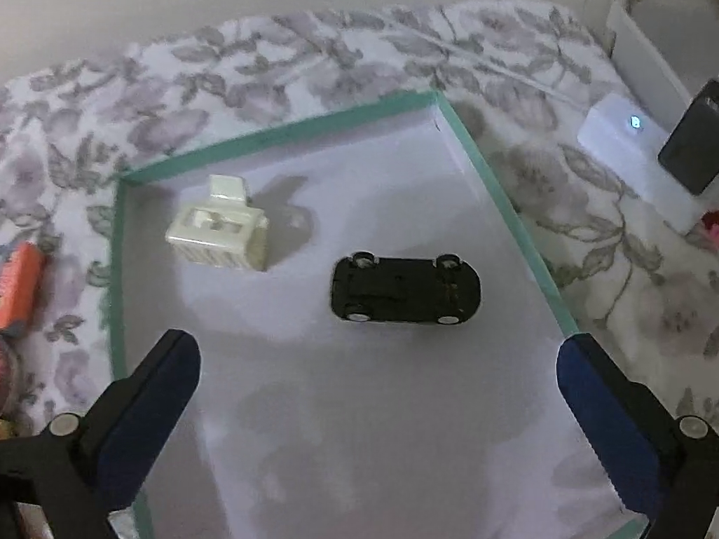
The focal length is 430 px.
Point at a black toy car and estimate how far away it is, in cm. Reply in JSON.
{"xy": [406, 290], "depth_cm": 21.5}
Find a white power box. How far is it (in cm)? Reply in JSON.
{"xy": [631, 148], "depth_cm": 27.2}
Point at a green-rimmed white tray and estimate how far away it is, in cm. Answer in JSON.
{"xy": [480, 162], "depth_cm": 26.4}
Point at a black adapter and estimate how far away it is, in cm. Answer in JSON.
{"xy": [704, 138], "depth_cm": 21.4}
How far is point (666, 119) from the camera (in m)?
0.380
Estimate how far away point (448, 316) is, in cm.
20.8
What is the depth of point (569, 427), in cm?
19.3
